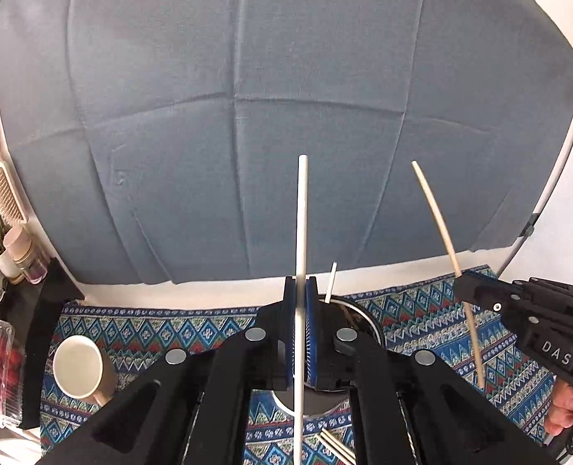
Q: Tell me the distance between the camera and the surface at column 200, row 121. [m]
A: 0.248
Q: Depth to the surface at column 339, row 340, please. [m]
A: 0.078
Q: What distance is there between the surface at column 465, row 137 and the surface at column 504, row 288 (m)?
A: 0.293
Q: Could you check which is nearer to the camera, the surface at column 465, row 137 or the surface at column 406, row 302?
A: surface at column 465, row 137
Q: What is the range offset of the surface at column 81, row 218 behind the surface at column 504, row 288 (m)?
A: 0.185
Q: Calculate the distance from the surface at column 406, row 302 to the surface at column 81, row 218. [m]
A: 0.583
